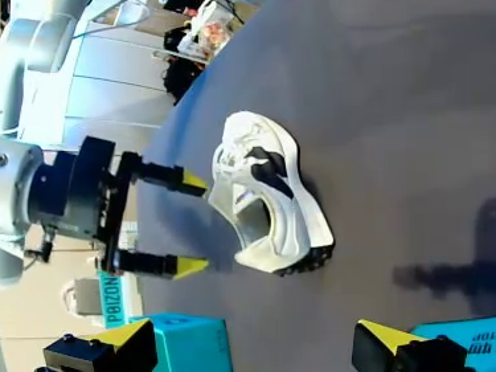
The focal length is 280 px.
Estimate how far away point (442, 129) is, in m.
0.24
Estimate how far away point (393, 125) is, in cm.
29.0
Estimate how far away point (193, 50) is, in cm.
228.0
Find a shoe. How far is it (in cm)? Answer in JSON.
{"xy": [266, 195], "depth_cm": 34.3}
